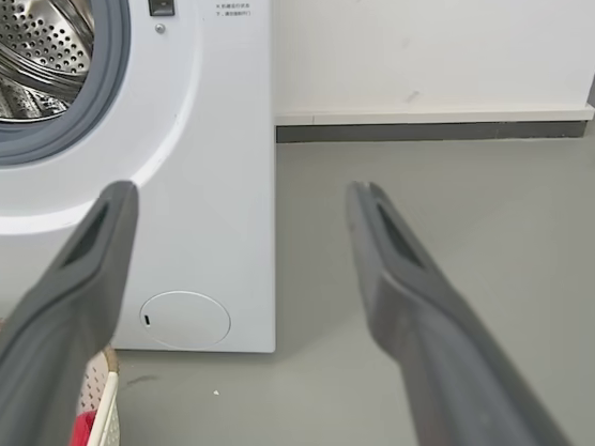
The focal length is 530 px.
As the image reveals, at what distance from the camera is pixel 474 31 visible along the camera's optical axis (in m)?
1.067

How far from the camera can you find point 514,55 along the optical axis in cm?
110.3

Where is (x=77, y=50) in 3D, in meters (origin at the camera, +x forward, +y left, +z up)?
(0.833, 0.371, 0.290)

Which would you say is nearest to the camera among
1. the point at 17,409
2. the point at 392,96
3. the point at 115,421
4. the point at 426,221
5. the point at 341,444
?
the point at 17,409

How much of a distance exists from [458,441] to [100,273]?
5.8 cm

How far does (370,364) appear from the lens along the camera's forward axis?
75.3 centimetres

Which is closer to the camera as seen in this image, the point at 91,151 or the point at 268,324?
the point at 91,151

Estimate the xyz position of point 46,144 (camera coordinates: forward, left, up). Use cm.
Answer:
(52.7, 26.5, 8.2)

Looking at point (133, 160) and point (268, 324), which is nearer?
point (133, 160)

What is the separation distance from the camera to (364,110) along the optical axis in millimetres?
1156

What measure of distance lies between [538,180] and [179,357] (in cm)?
78.3

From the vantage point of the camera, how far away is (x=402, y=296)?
0.287ft

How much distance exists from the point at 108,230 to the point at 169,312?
59.5cm

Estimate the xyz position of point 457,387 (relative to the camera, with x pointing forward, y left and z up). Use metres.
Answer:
(0.075, -0.021, -0.022)

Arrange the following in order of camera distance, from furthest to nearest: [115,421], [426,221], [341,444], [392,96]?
[392,96]
[426,221]
[341,444]
[115,421]

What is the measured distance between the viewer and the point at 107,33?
451mm

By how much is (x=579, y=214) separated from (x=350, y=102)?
47.8 cm

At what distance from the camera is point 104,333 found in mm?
90

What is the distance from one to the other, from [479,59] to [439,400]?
3.748 ft

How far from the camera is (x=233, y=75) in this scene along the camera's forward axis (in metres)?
0.467

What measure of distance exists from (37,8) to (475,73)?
33.76 inches

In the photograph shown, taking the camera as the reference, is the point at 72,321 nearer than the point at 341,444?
Yes

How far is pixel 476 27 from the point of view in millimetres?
1062
